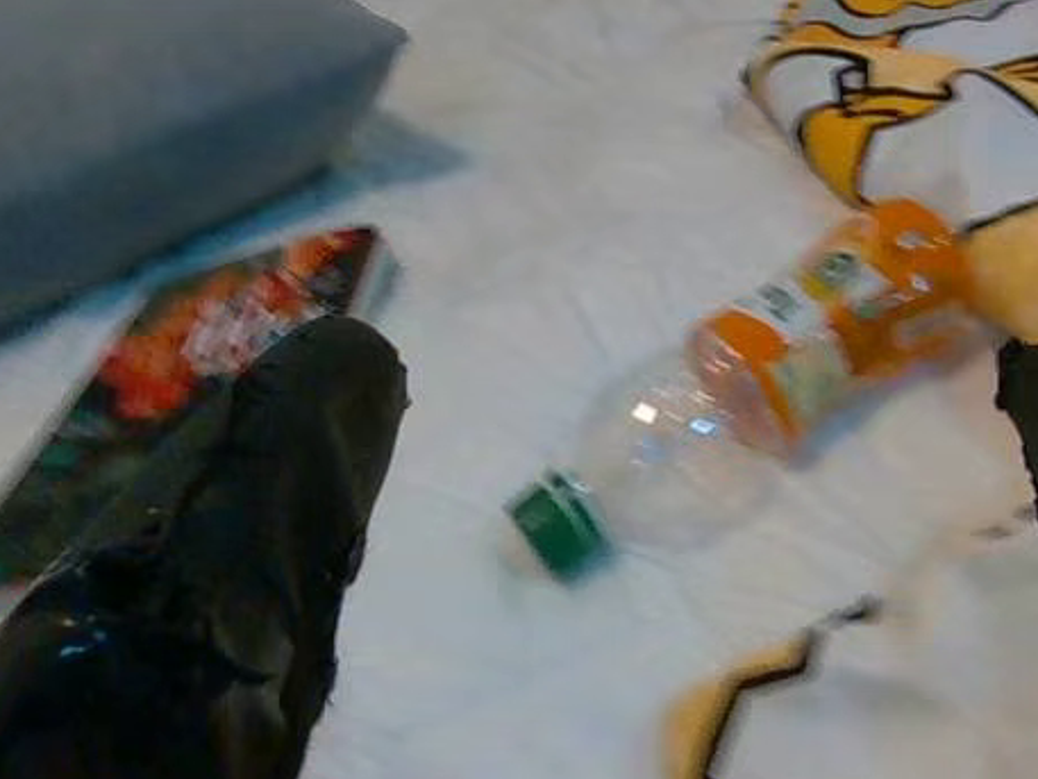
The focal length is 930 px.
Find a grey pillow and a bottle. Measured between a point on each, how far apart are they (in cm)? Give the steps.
Grey pillow: pixel (110, 107), depth ≈ 46.1 cm
Bottle: pixel (684, 441), depth ≈ 33.1 cm
Difference in the image plane ≈ 31.3 cm
Depth difference = 46.1 - 33.1 = 13.0 cm
Straight-line distance = sqrt(difference in the image plane^2 + depth difference^2) = sqrt(31.3^2 + 13.0^2) = 33.9 cm
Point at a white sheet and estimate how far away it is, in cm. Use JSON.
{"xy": [564, 185], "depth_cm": 50.9}
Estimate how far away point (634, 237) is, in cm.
44.7
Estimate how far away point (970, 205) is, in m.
0.328
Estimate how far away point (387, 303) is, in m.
0.447
